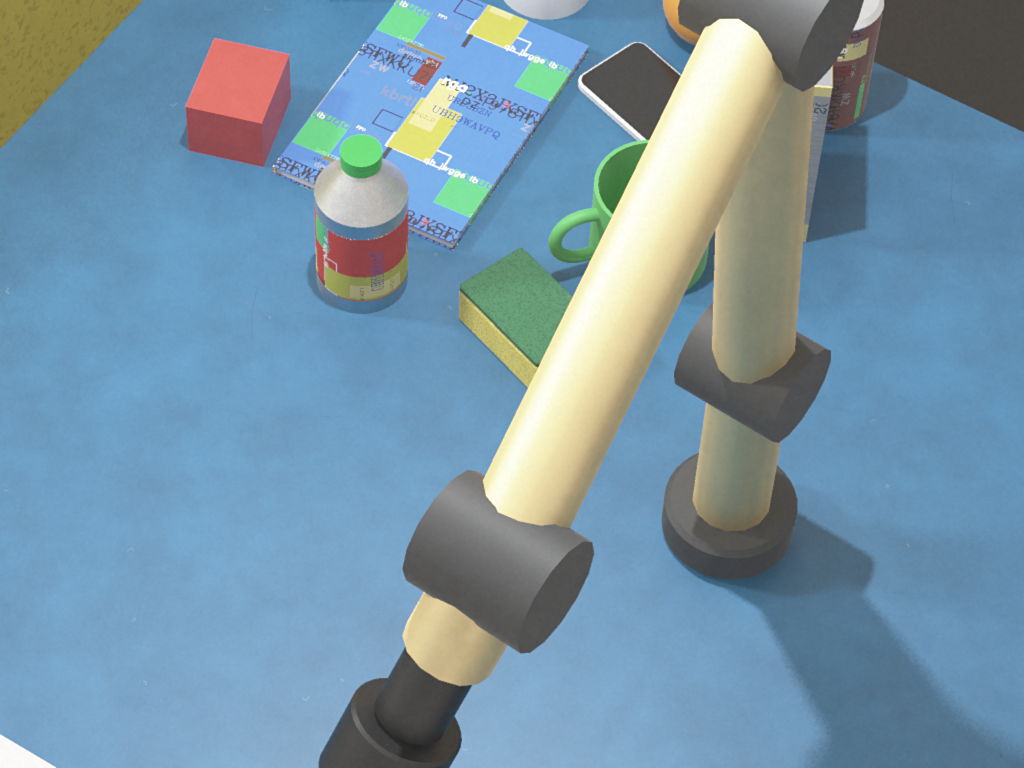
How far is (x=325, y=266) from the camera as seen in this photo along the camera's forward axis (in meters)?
2.296

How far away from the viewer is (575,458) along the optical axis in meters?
1.687

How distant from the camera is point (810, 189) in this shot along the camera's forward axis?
2.325m

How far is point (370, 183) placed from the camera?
7.323 ft

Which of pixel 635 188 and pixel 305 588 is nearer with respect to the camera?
pixel 635 188

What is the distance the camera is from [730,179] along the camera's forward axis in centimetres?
170.7

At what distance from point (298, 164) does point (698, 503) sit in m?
0.439

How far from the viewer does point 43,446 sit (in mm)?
2243

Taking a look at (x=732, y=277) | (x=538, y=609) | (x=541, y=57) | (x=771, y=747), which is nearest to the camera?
(x=538, y=609)

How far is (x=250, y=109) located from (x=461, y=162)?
0.542 feet

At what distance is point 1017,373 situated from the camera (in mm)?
2310

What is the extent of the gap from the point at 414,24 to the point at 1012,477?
602mm

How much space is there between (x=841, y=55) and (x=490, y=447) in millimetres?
408

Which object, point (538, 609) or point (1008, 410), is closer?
point (538, 609)

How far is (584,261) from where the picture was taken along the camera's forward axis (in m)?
2.337

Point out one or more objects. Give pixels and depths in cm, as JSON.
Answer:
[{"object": "sponge", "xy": [514, 311], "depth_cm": 227.8}]

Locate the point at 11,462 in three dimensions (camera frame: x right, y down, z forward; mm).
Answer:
(-355, 56, 2234)

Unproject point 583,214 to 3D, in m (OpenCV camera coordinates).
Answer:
(0.052, -0.123, 2.295)
